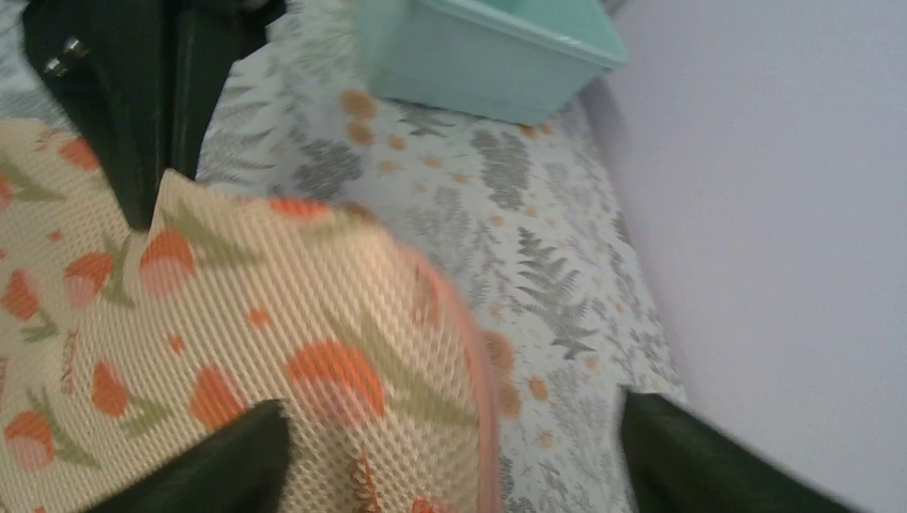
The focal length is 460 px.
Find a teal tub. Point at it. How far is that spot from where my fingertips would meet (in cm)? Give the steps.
Where the fingertips would meet: pixel (464, 423), depth ≈ 9.5 cm
Teal tub: pixel (492, 58), depth ≈ 46.8 cm
Forward = object depth - fingertip depth = 46.8 - 9.5 = 37.3 cm
Right of the fingertips ≈ 3.6 cm
Down from the fingertips ≈ -24.1 cm
Straight-line distance = √(forward² + right² + down²) = √(37.3² + 3.6² + (-24.1)²) = 44.6 cm
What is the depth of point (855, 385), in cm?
40.1
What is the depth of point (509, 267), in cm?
48.0
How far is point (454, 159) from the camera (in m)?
0.516
